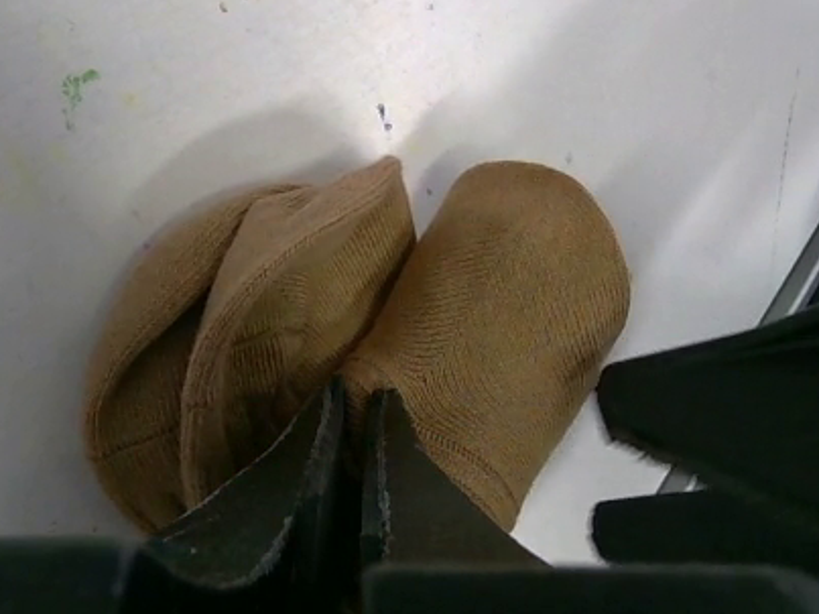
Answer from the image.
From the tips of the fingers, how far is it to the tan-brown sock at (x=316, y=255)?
It measures 2.9cm.
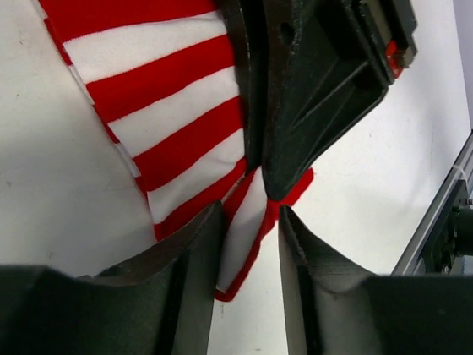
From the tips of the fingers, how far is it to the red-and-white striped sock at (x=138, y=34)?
It measures 8.8cm.
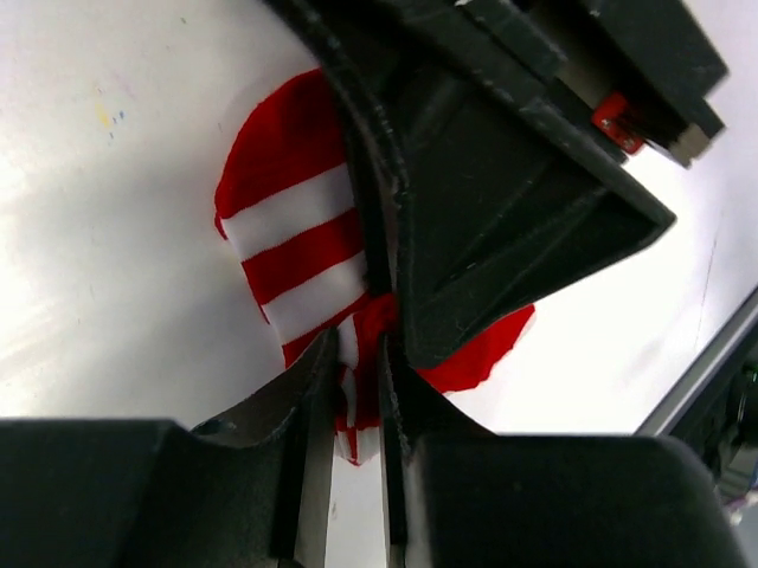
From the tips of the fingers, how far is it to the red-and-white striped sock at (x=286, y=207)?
It measures 4.8cm.
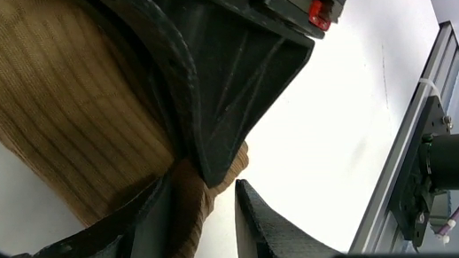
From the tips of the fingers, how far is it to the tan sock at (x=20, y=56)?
It measures 8.8cm.
